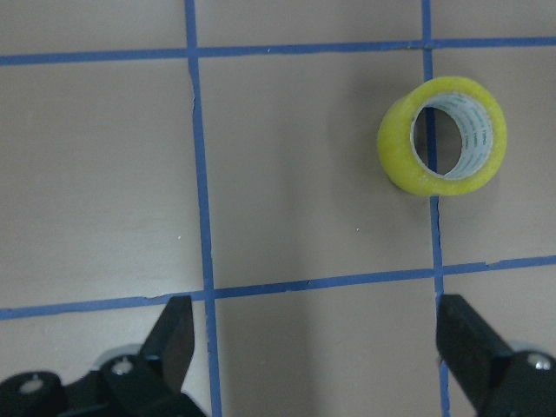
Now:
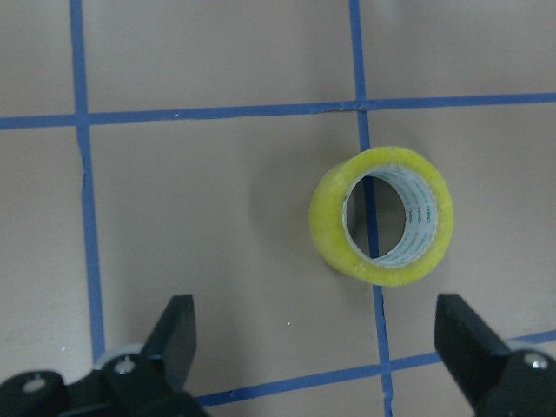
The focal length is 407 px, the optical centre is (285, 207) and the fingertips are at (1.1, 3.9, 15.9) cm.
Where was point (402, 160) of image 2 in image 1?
[464, 88]
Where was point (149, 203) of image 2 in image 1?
[246, 125]
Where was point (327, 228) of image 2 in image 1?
[396, 144]
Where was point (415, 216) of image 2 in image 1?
[471, 141]
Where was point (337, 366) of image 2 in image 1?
[396, 267]
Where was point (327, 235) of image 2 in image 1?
[396, 151]
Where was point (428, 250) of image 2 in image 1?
[483, 166]
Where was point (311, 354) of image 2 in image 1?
[375, 256]
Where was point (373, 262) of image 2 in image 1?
[434, 174]
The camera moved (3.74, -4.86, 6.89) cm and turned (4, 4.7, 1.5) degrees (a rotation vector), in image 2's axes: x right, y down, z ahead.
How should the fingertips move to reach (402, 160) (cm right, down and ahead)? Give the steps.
Match in image 1: (464, 88)
Lens distortion: small
With the camera's turn undone = (464, 88) rotated by (-4, -4.7, -1.5) degrees = (420, 117)
Shift in y = 117 − 160 = -43 px
Pixels from centre = 117 − 207 = -90 px
Depth = (focal length × move down − pixels from centre × move ahead) / shift = (407 × (-4.86) − (-90) × 6.89) / (-43) = (-1978.02 − (-620.1)) / (-43) = -1357.92 / (-43) = 31.6 cm
Right of the camera = (x − centre x) × depth / focal length = (402 − 285) × 31.6 / 407 = 9.1 cm
Down from the camera = (y − centre y) × depth / focal length = (160 − 207) × 31.6 / 407 = -3.6 cm
Offset = (right, down, depth) − fingertips = (9.1, -3.6, 31.6) − (1.1, 3.9, 15.9) = (8.0, -7.5, 15.7) cm
Between the fingers? no
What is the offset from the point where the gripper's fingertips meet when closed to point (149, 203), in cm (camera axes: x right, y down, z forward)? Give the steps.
Match in image 1: (246, 125)
Lens distortion: small
With the camera's turn undone = (246, 125) rotated by (-4, -4.7, -1.5) degrees = (211, 155)
Shift in x = 211 − 149 = 62 px
Pixels from centre = 211 − 285 = -74 px
Depth = (focal length × move right − pixels from centre × move ahead) / shift = (407 × 3.74 − (-74) × 6.89) / 62 = (1522.18 − (-509.86)) / 62 = 2032.04 / 62 = 32.8 cm
Right of the camera = (x − centre x) × depth / focal length = (149 − 285) × 32.8 / 407 = -11.0 cm
Down from the camera = (y − centre y) × depth / focal length = (203 − 207) × 32.8 / 407 = -0.3 cm
Offset = (right, down, depth) − fingertips = (-11.0, -0.3, 32.8) − (1.1, 3.9, 15.9) = (-12.1, -4.2, 16.9) cm
Between the fingers? no
